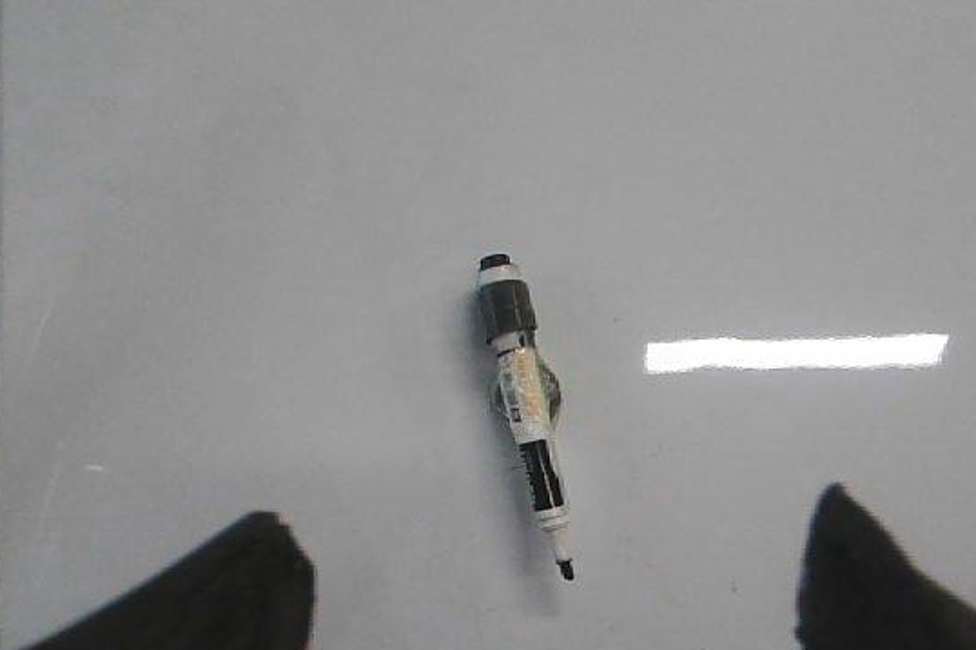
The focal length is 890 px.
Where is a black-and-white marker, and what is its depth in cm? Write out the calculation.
Location: (528, 418)
Endpoints: (484, 258), (567, 527)
Apparent span = √((567 − 484)² + (527 − 258)²) = 282 px
Physical span ≈ 11.8 cm
Depth = focal length × physical span / apparent span = 890 × 11.8 / 282 = 37.2 cm
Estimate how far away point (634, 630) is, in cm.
39.1
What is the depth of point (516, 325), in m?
0.373
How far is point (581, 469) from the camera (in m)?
0.395
